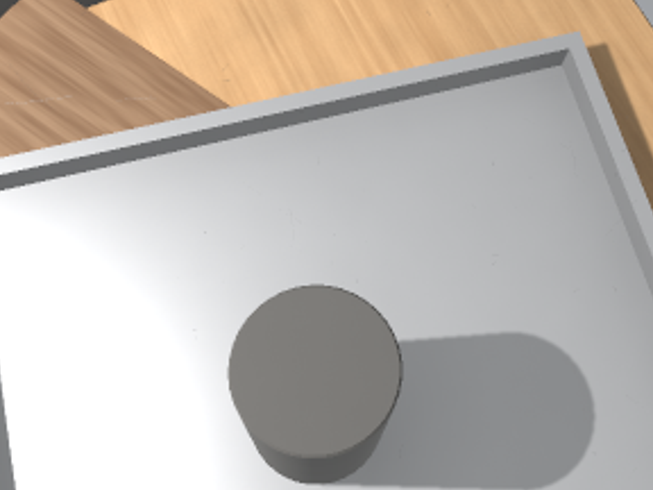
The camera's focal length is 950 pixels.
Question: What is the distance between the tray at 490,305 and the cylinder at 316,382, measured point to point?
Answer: 10.9 cm

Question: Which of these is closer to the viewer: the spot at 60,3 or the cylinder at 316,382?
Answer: the cylinder at 316,382

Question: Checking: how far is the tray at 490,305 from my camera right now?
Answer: 33.9 cm

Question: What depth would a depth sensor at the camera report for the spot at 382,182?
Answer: 35.4 cm

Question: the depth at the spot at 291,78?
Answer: 37.2 cm

